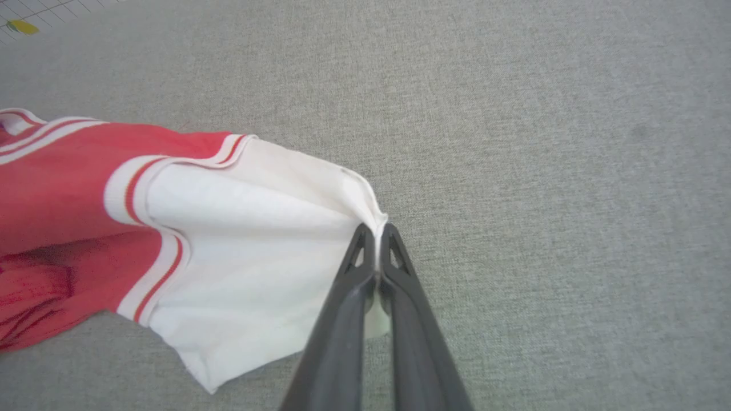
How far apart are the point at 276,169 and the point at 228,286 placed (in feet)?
0.191

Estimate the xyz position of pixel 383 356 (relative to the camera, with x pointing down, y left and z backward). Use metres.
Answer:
(0.063, -0.008, -0.115)

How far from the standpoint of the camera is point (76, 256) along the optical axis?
0.149 m

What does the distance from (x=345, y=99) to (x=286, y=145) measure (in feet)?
0.139

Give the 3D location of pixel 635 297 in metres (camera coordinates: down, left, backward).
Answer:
(0.039, -0.111, -0.111)

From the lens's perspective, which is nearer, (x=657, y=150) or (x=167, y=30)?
(x=657, y=150)

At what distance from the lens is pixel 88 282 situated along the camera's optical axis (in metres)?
0.145

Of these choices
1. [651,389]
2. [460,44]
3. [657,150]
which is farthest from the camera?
[460,44]

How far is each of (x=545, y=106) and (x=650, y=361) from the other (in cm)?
11.9

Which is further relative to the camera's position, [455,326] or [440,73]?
[440,73]

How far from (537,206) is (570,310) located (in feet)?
0.145

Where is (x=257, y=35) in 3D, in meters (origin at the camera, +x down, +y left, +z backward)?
(-0.118, 0.075, -0.195)

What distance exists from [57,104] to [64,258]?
0.138 metres

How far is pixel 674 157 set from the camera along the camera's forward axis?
12.7 centimetres

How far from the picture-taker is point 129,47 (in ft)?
0.714

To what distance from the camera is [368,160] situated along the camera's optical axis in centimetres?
14.4

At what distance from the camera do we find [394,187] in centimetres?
13.6

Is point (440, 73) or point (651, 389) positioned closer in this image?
point (651, 389)

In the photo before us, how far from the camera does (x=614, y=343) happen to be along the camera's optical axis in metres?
0.105

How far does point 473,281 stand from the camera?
0.389ft

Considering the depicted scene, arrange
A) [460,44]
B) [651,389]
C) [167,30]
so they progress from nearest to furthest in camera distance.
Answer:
[651,389], [460,44], [167,30]

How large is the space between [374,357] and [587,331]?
8.5 cm

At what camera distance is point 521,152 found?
0.442ft
